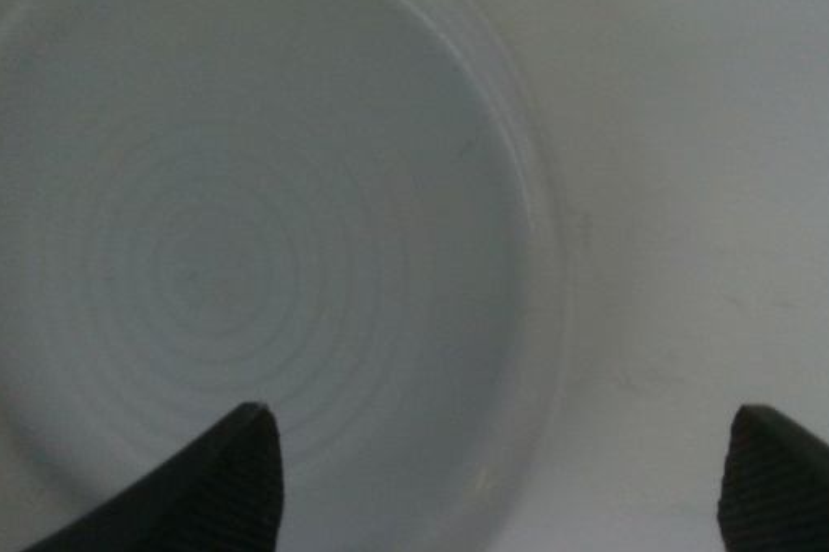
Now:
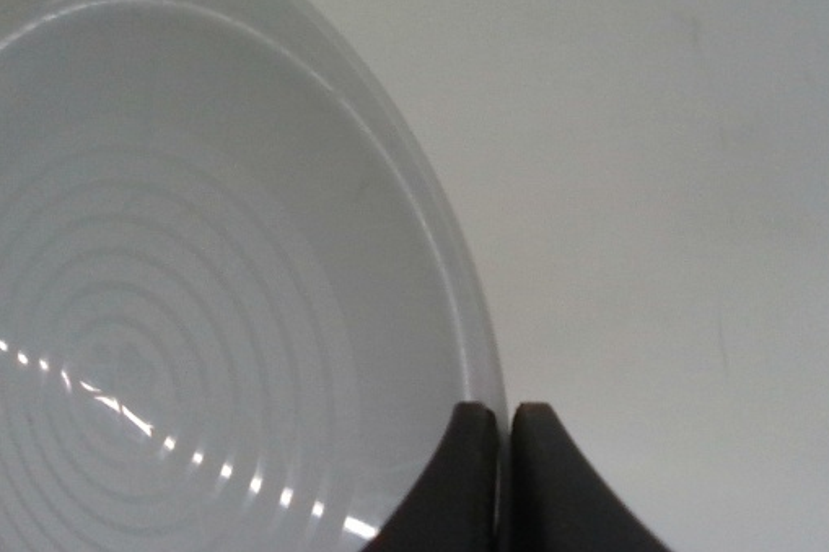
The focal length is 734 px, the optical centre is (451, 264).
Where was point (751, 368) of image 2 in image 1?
out of view
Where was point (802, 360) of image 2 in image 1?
out of view
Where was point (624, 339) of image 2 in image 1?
out of view
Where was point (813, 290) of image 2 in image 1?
out of view
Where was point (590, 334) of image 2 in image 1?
out of view
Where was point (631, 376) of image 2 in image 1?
out of view
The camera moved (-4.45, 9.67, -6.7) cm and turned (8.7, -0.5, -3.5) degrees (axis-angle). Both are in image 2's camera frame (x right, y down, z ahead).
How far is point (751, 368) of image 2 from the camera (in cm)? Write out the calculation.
In image 1: out of view, so can't triangulate
Depth ≈ 21.7 cm
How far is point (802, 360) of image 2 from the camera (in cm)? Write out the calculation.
In image 1: out of view, so can't triangulate
Depth ≈ 21.3 cm
